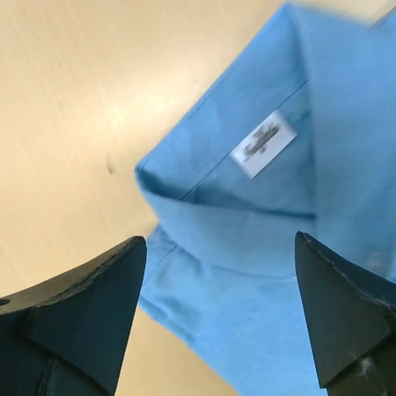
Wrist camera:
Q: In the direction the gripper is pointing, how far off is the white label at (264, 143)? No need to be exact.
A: 6 centimeters
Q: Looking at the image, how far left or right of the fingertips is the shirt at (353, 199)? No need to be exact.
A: right by 7 centimeters
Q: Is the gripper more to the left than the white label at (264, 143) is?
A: yes
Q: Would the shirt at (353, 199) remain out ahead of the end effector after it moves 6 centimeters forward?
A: no
